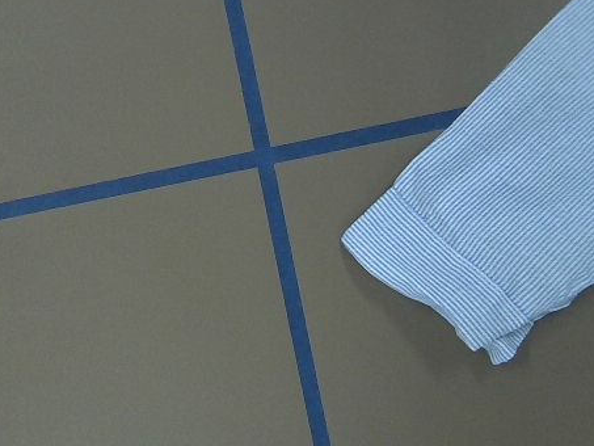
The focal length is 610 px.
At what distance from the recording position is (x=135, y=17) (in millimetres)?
361

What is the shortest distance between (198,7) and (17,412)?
10.54 inches

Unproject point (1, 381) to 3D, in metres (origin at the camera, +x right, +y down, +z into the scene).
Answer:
(-0.179, 0.096, 0.362)

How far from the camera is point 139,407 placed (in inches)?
14.28

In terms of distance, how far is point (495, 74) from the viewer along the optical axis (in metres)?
0.36

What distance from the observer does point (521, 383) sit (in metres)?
0.36

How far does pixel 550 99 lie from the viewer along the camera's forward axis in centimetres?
35.9

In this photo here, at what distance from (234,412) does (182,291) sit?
0.256 ft

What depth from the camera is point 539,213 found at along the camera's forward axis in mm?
362

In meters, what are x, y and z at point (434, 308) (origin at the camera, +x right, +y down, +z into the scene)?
(0.079, 0.050, 0.357)

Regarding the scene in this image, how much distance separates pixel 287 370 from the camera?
0.36m

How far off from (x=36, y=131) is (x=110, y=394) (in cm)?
16.5

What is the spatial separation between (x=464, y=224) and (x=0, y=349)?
28.8cm

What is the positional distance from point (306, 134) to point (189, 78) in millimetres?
77

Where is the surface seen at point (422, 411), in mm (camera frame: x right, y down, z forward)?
(74, 111, 365)

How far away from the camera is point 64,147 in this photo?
0.36 meters

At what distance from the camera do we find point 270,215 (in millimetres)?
362

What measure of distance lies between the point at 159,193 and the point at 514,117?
21.2 centimetres
